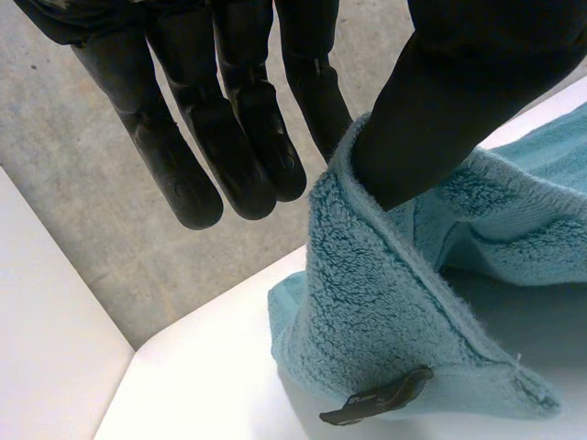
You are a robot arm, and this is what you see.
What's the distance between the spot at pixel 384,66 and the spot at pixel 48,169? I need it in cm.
around 60.7 cm

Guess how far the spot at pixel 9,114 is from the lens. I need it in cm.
around 55.3 cm

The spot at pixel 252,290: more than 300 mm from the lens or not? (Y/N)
Y

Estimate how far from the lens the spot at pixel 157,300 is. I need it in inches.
around 25.1 in

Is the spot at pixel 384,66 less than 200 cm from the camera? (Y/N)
Y

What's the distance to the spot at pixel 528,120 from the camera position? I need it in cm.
around 67.1 cm

